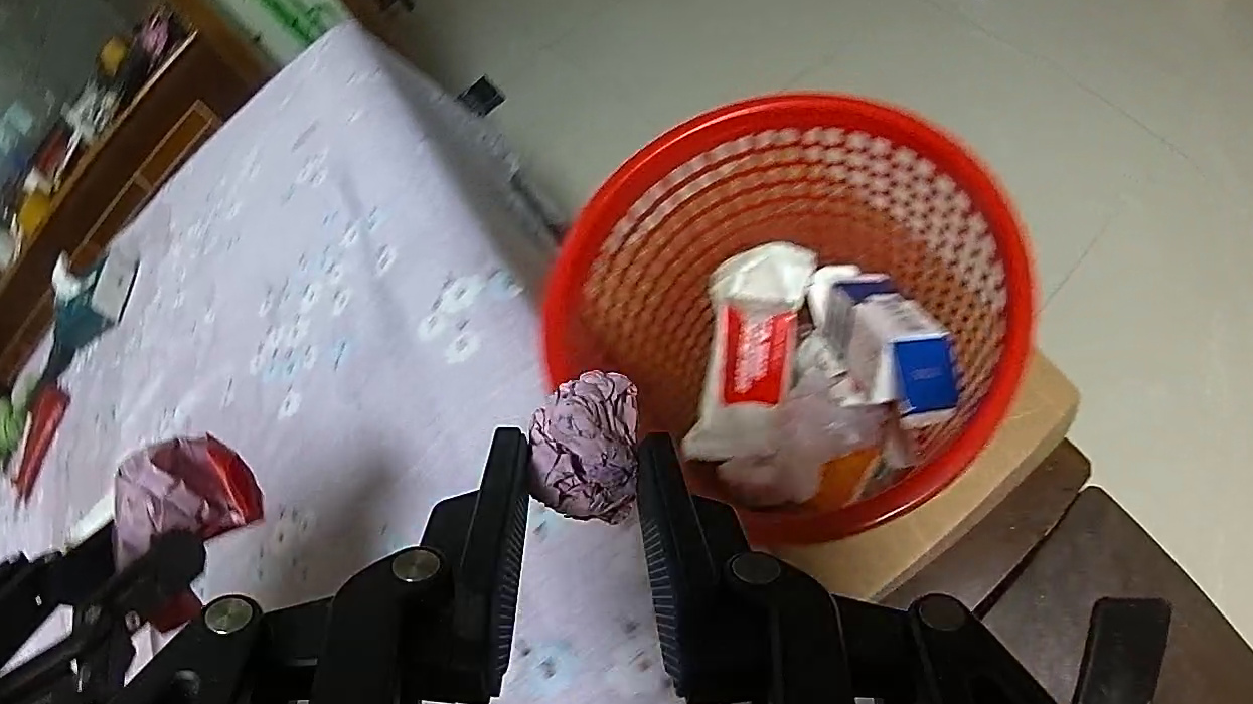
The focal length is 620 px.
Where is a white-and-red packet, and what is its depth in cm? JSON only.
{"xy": [748, 358], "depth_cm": 33.0}
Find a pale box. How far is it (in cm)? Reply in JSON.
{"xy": [971, 500], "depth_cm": 30.3}
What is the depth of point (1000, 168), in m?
1.023
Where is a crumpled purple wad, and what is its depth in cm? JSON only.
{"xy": [589, 444], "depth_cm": 11.9}
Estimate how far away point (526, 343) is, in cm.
30.8
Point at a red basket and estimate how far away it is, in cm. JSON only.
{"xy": [790, 299], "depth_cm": 32.9}
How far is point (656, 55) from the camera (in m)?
1.665
